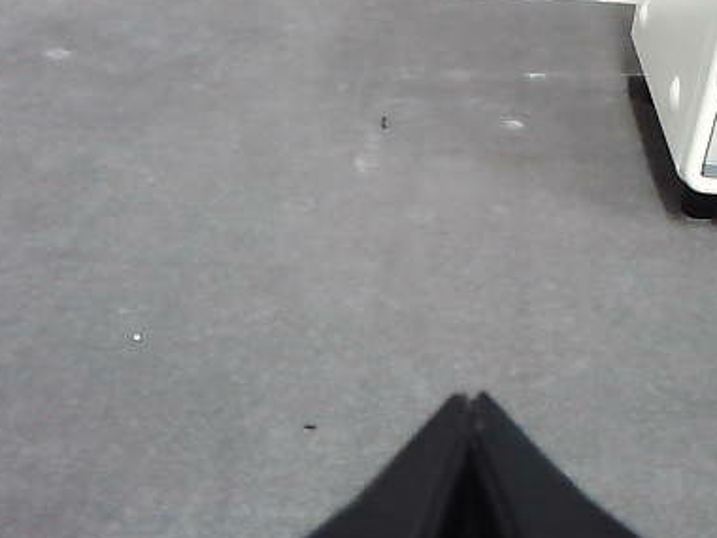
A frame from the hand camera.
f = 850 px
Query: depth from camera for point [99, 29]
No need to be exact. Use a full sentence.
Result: Looking through the camera, point [99, 29] is about 584 millimeters away.
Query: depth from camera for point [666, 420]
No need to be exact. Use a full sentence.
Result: Looking through the camera, point [666, 420] is about 289 millimeters away.
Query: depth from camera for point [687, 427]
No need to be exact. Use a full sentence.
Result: Looking through the camera, point [687, 427] is about 287 millimeters away.
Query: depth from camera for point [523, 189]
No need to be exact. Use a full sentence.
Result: Looking through the camera, point [523, 189] is about 421 millimeters away.
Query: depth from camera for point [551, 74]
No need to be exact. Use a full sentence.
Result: Looking through the camera, point [551, 74] is about 545 millimeters away.
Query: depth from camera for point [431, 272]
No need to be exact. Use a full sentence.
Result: Looking through the camera, point [431, 272] is about 362 millimeters away.
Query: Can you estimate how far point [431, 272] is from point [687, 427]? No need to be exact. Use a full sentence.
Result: distance from point [687, 427] to point [431, 272] is roughly 124 millimeters
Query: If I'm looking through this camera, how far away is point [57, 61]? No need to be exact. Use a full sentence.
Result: Point [57, 61] has a depth from the camera of 537 millimeters.
